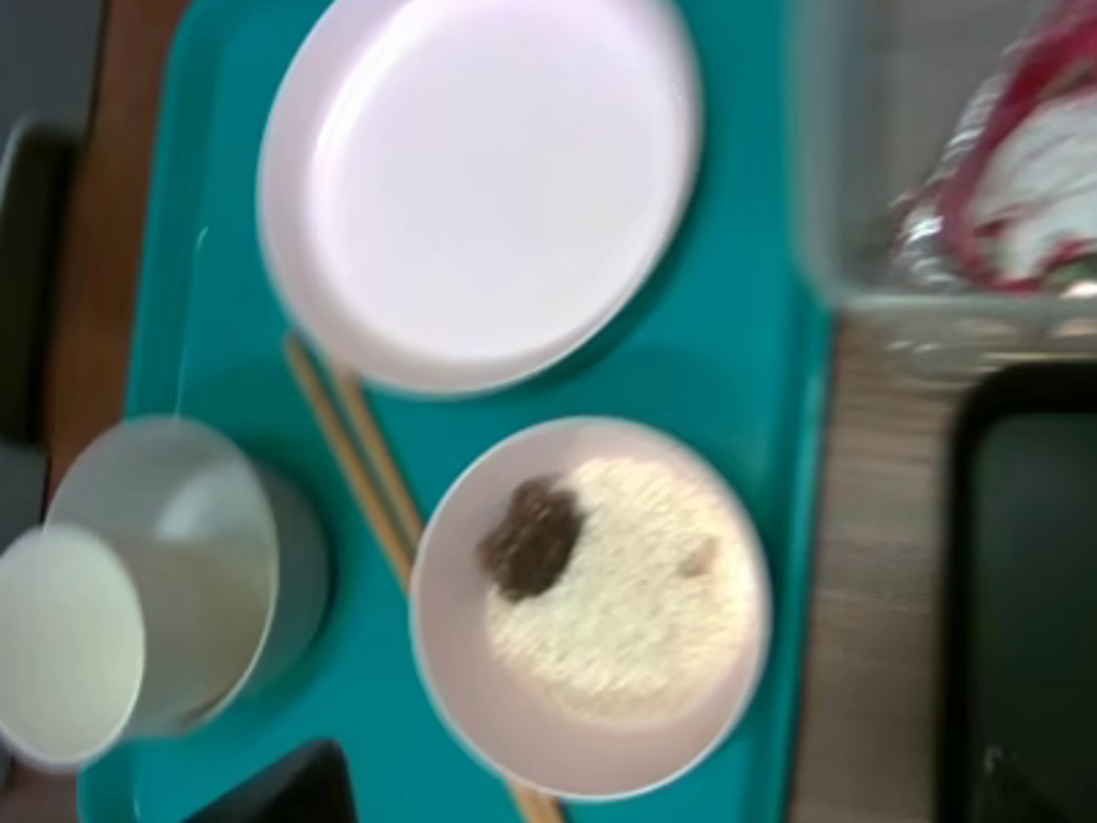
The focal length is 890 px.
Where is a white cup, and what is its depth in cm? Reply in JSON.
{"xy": [124, 619], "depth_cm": 28.6}
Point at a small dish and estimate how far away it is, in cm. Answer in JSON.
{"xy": [578, 758], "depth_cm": 29.7}
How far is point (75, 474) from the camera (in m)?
0.35
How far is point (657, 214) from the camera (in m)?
0.33
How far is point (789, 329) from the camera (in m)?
0.32
